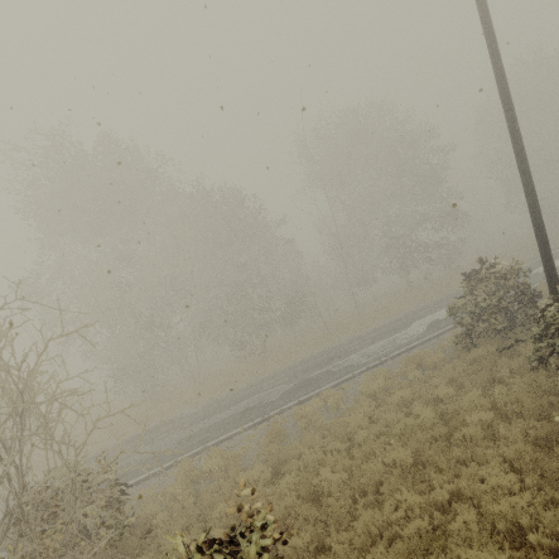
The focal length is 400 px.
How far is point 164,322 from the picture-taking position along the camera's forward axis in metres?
26.8

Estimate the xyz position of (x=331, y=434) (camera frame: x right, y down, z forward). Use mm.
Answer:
(1429, 4319, 10644)

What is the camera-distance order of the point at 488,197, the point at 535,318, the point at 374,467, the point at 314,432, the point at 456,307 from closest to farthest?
the point at 374,467 → the point at 535,318 → the point at 314,432 → the point at 456,307 → the point at 488,197

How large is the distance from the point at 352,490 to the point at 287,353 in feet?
63.9

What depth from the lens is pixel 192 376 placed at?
92.3 ft

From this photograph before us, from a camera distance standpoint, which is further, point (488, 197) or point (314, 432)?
point (488, 197)

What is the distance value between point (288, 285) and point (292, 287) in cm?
106

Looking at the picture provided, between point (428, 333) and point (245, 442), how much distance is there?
32.3 ft

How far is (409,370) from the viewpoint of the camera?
1370cm

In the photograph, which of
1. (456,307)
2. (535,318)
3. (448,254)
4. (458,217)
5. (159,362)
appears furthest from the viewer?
(448,254)

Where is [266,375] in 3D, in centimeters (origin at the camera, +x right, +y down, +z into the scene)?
(-68, 545, 2222)

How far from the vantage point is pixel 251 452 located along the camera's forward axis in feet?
40.6

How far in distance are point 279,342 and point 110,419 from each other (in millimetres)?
12723

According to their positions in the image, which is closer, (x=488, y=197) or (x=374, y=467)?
(x=374, y=467)

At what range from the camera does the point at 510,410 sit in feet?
29.0

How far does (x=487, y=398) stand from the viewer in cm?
924

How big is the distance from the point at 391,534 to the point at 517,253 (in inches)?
1374

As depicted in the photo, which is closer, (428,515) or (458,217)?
(428,515)

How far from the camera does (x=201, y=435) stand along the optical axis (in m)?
15.3
